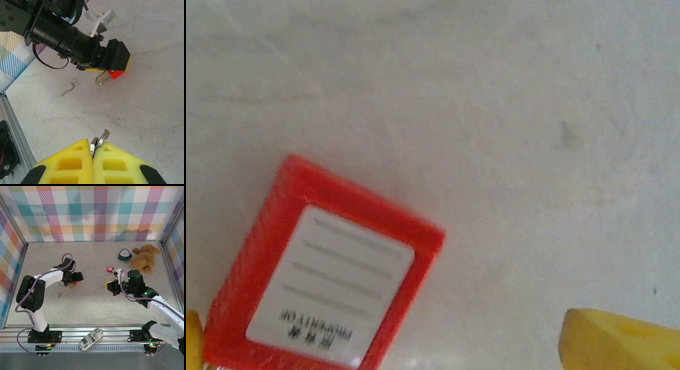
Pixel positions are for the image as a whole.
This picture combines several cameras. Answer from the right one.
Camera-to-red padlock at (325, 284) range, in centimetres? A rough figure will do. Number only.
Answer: 9
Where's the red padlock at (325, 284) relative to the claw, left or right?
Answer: left
